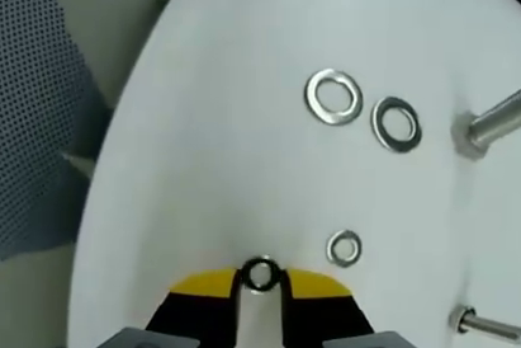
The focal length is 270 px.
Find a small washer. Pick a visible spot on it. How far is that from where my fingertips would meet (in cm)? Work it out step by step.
Where the fingertips would meet: pixel (258, 275), depth ≈ 12.5 cm
Small washer: pixel (335, 118), depth ≈ 14.0 cm
Forward = object depth - fingertip depth = 14.0 - 12.5 = 1.5 cm
Right of the fingertips ≈ 4.2 cm
Down from the fingertips ≈ -8.0 cm
Straight-line distance = √(forward² + right² + down²) = √(1.5² + 4.2² + (-8.0)²) = 9.2 cm
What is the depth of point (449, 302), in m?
0.108
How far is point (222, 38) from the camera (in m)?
0.156
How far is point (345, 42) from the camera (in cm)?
15.6
